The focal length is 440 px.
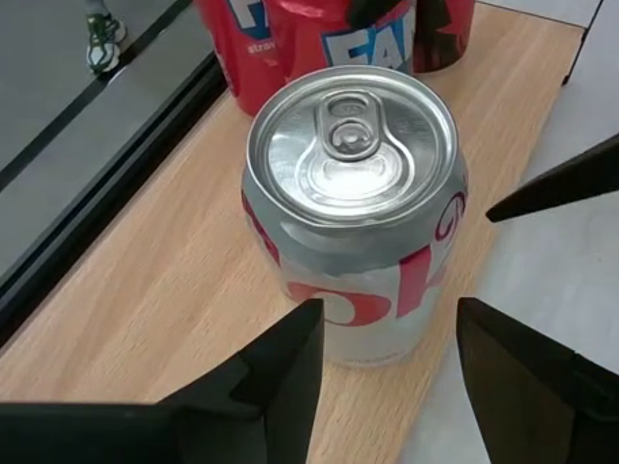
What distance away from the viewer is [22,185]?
155.9cm

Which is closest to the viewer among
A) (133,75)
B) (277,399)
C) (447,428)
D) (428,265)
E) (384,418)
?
(277,399)

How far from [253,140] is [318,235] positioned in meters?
0.03

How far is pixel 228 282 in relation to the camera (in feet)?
0.77

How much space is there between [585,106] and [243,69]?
249 millimetres

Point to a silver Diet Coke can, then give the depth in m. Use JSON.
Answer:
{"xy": [354, 206], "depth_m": 0.099}

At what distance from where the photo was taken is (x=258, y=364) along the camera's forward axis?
2.78 inches

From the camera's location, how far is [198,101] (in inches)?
13.94

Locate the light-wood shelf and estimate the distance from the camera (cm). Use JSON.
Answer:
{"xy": [167, 284], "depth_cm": 23.9}

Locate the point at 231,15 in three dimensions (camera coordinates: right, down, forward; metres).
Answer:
(-0.037, -0.105, 0.218)

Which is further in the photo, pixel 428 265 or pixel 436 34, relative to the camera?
pixel 436 34

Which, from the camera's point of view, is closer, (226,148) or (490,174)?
(490,174)

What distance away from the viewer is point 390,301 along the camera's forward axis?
120 mm

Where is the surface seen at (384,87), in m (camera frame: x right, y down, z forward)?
(0.020, -0.038, 0.115)

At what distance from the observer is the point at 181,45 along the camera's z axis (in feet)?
5.95

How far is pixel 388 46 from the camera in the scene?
0.19 metres

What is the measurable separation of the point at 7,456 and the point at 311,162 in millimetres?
80

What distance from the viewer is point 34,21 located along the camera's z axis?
6.630 ft
